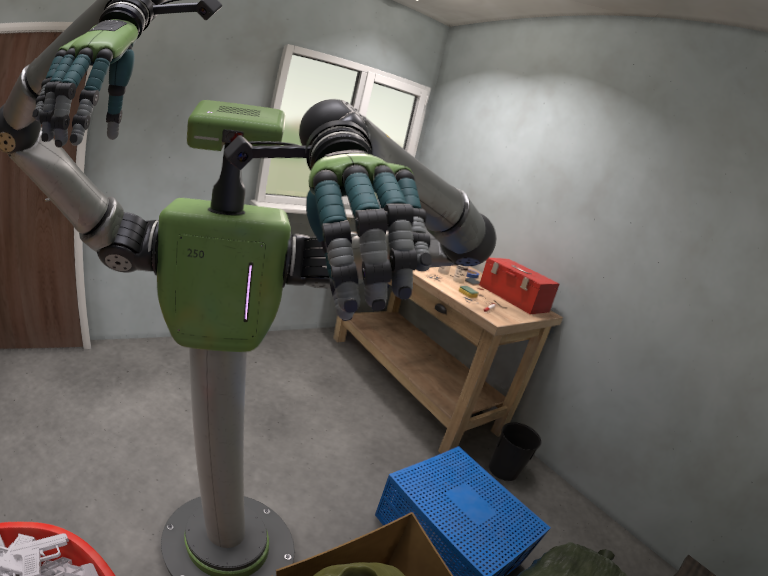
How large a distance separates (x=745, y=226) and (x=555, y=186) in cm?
112.1

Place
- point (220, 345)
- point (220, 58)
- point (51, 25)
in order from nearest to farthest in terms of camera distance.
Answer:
point (220, 345), point (51, 25), point (220, 58)

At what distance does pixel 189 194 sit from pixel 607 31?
9.029 feet

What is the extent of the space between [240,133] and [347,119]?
0.36 m

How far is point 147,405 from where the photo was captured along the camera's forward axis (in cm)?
185.8

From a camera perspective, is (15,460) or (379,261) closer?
(379,261)

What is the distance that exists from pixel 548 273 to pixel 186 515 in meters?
2.23

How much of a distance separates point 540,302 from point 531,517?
3.630ft

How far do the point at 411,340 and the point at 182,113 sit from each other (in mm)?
2209

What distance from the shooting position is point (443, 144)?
286.4 centimetres

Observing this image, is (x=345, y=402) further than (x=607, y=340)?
Yes

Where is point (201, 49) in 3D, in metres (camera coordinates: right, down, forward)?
(-1.115, -1.458, 1.912)

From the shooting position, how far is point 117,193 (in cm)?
199.3

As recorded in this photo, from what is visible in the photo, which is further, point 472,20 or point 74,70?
point 472,20

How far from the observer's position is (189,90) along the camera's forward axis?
1990 mm

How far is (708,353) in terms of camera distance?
138.1cm

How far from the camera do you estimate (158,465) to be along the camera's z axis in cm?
151.7

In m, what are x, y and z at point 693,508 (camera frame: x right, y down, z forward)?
(1.572, 1.120, 1.329)

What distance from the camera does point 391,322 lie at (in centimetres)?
308.0

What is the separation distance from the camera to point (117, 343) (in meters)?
2.28

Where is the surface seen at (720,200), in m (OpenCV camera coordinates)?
(1.554, -0.404, 1.313)

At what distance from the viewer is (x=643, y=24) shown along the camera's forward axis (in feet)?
4.83

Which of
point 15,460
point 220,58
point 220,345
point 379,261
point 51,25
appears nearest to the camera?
point 379,261
